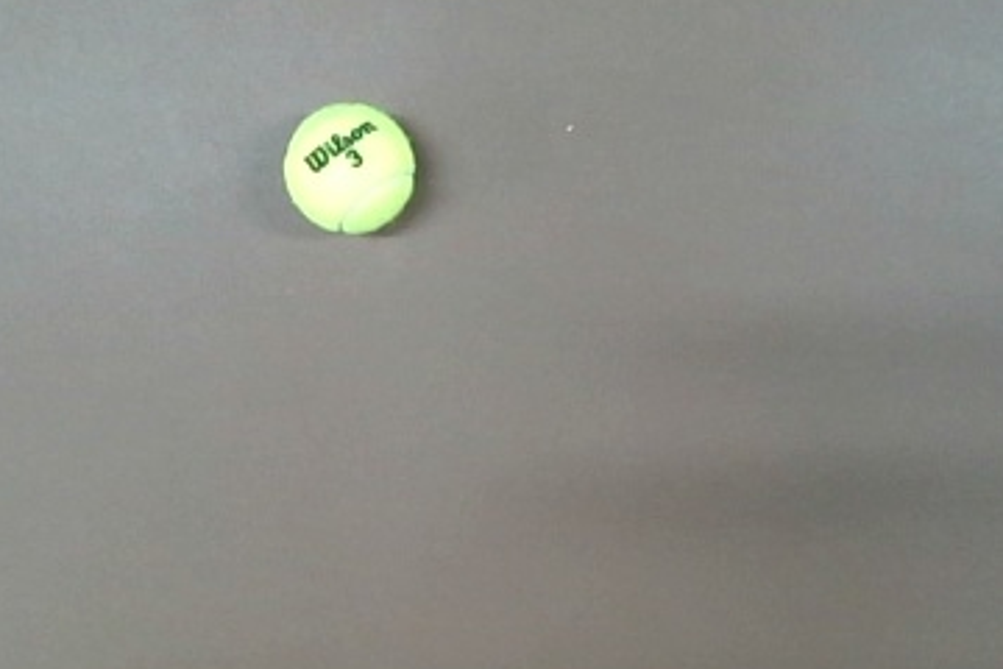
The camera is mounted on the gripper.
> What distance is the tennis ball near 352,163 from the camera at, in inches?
21.5 in
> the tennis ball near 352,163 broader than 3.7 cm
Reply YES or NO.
YES
